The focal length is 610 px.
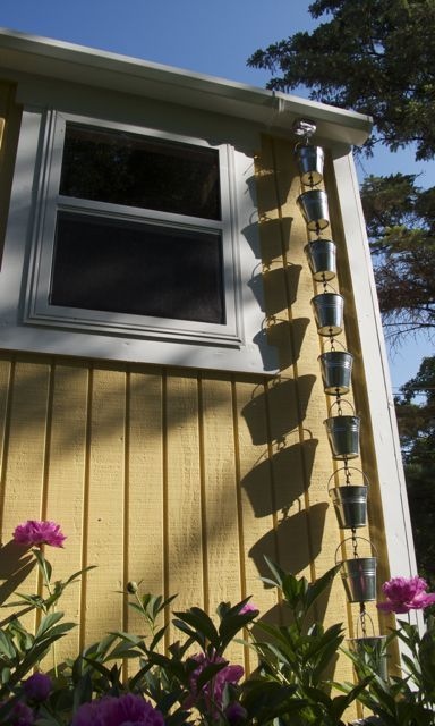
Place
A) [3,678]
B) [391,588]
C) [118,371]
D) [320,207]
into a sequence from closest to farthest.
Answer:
1. [3,678]
2. [391,588]
3. [118,371]
4. [320,207]

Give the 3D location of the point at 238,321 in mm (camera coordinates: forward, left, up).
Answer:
(2490, -86, 170)

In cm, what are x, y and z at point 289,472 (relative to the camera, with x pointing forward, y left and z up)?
(232, -28, -42)

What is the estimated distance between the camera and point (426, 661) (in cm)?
144

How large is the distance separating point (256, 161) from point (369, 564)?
6.11 ft

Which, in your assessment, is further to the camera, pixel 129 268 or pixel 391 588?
pixel 129 268

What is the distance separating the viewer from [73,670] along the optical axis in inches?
53.7

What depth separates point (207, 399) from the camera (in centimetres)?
233

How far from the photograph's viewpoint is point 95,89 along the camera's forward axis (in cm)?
278

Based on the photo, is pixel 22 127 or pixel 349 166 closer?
pixel 22 127

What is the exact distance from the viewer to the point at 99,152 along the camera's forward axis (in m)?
2.68

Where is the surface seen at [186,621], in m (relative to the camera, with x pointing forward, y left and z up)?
(1.19, 0.06, -0.51)

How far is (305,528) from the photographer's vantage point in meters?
2.25

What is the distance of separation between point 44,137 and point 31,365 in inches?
41.1

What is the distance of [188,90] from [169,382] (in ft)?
4.68

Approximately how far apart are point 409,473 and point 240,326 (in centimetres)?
907

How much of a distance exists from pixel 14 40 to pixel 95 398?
1.59 metres

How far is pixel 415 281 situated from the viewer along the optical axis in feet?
25.8

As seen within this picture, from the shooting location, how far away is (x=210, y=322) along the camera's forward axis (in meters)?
2.48

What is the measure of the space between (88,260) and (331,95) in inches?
315

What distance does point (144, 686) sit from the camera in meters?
1.54

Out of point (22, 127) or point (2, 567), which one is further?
point (22, 127)

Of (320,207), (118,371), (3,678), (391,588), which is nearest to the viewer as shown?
(3,678)
